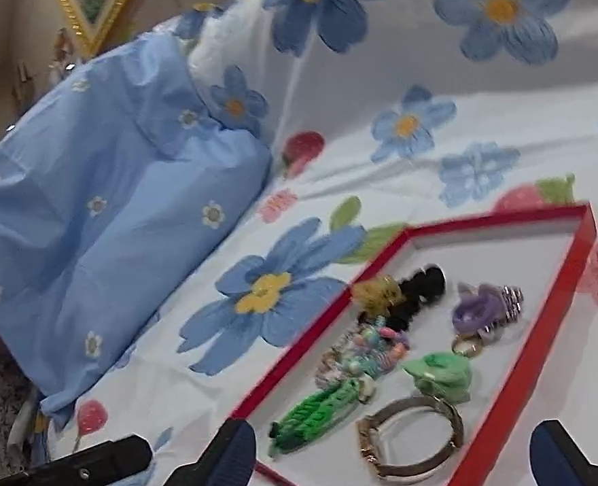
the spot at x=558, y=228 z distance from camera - 30.5 cm
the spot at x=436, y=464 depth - 18.9 cm
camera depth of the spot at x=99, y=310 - 66.2 cm
